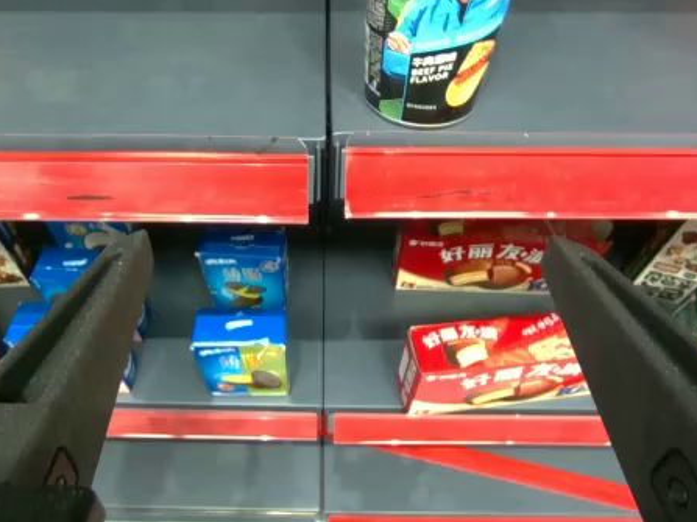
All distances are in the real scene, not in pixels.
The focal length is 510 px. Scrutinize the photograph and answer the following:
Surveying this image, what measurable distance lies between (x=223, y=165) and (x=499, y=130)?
16.4 cm

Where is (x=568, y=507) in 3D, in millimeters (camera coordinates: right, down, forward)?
(384, 434, 913)

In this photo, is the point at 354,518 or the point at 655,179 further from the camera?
the point at 354,518

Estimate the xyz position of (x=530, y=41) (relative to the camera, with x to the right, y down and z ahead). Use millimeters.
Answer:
(126, -153, 364)

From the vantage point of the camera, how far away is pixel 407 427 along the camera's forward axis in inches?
24.64

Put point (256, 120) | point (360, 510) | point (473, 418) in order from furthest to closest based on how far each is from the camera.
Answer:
point (360, 510) → point (473, 418) → point (256, 120)

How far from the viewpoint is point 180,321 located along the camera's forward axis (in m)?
0.663

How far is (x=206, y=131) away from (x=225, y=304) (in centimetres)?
38.5

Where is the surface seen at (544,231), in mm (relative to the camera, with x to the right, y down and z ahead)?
(243, -37, 652)

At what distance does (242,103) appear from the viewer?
12.32 inches

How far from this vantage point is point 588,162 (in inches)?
11.93

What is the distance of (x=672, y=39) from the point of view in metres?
0.368

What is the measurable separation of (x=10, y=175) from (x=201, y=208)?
111 mm

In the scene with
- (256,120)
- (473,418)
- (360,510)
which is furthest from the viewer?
(360,510)

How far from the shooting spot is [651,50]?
1.179ft

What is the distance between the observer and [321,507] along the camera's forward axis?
86.9cm

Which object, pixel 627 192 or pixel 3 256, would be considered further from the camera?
pixel 3 256

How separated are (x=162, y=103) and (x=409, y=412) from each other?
446 mm

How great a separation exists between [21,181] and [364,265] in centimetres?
51.2

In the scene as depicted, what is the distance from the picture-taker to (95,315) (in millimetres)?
89

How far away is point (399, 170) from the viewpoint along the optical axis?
0.998 ft

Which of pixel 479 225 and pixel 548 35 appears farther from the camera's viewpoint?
pixel 479 225
